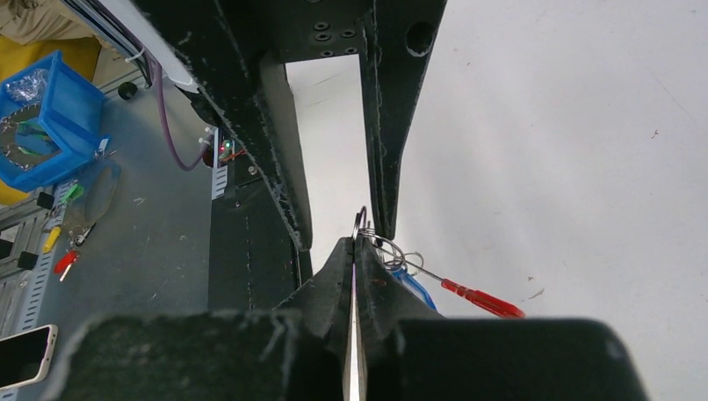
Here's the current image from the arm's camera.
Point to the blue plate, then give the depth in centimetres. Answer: not in the image
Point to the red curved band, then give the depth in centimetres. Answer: red curved band not found
